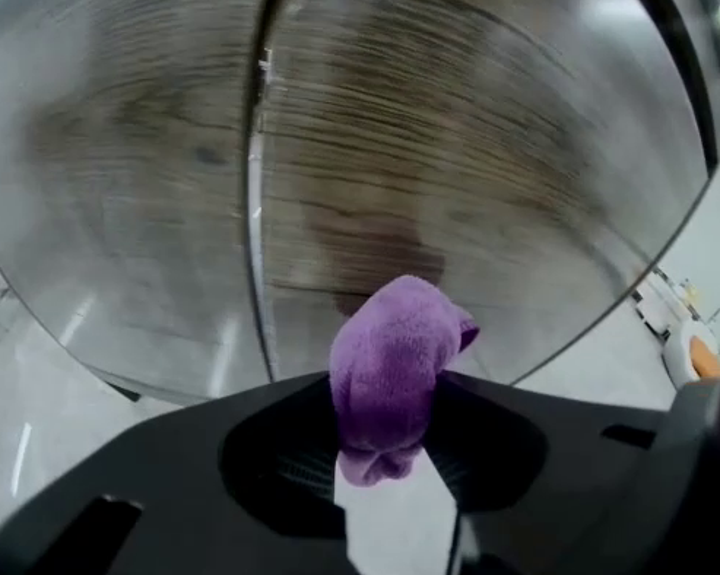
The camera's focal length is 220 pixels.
Along the camera's viewing axis, pixel [414, 194] is 80 mm out.
Given pixel [424, 310] and pixel [546, 359], the farther one from the lens is pixel [546, 359].
A straight line from pixel [308, 231] to pixel [376, 275] would be 41 mm long.
Seen from the camera, of pixel [376, 275] and pixel [308, 231] the further one is pixel [376, 275].
